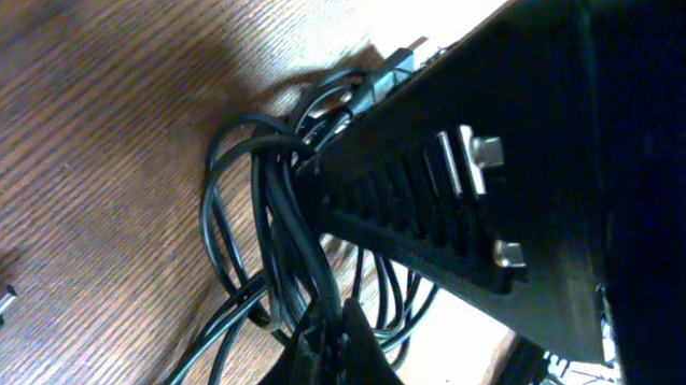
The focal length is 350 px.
<question>Please report the distance between the lens and pixel (80,365).</question>
<answer>Pixel (80,365) sits about 0.108 m away.</answer>
<question>Please report the distance between the lens and pixel (270,83).</question>
<answer>Pixel (270,83) sits about 0.128 m away.</answer>
<question>Please report the distance between the lens and pixel (134,112).</question>
<answer>Pixel (134,112) sits about 0.106 m away.</answer>
<question>Please report the distance between the lens and pixel (245,313).</question>
<answer>Pixel (245,313) sits about 0.128 m away.</answer>
<question>Please report the distance between the lens and pixel (94,33).</question>
<answer>Pixel (94,33) sits about 0.097 m away.</answer>
<question>Please report the distance between the lens and pixel (43,140).</question>
<answer>Pixel (43,140) sits about 0.095 m away.</answer>
<question>Estimate the real-world distance between pixel (245,313) and pixel (43,140).</question>
<answer>About 0.082 m, straight-line.</answer>
<question>depth from camera for pixel (167,70)</question>
<answer>Roughly 0.109 m from the viewpoint.</answer>
